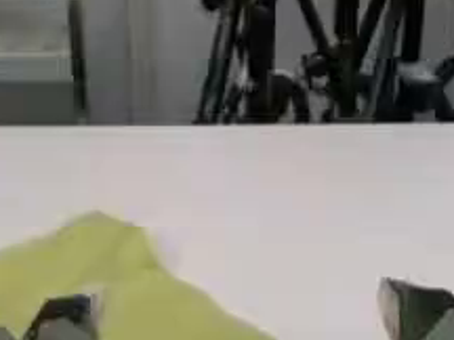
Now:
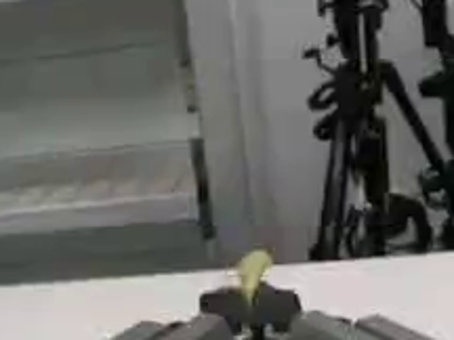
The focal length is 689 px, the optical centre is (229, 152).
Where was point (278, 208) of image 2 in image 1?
[159, 77]
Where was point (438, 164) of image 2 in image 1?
[324, 49]
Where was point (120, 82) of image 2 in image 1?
out of view
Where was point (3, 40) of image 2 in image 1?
out of view
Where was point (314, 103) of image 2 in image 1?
out of view
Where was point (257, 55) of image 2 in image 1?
out of view
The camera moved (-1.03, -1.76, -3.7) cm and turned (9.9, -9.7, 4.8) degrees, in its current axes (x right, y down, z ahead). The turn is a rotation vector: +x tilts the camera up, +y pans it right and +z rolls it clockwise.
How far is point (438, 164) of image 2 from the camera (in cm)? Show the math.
Match in image 1: (324, 49)
Lens distortion: small
Corrected for the turn = (324, 49) rotated by (-9.9, 9.7, -4.8) degrees = (441, 155)
Shift in y = 155 - 164 = -9 px, too small to triangulate
Estimated depth ≈ 114.8 cm
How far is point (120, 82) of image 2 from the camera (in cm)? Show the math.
Match in image 1: out of view, so can't triangulate
Estimated depth ≈ 139.0 cm
